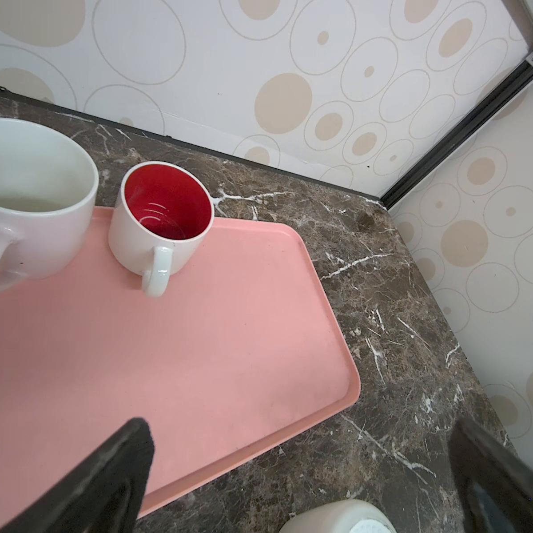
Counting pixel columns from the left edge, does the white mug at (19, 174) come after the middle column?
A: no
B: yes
A
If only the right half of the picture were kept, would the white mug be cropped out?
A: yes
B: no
A
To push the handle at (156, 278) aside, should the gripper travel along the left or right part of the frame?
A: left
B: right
A
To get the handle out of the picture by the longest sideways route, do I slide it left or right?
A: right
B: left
A
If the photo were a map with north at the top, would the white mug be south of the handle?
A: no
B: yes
A
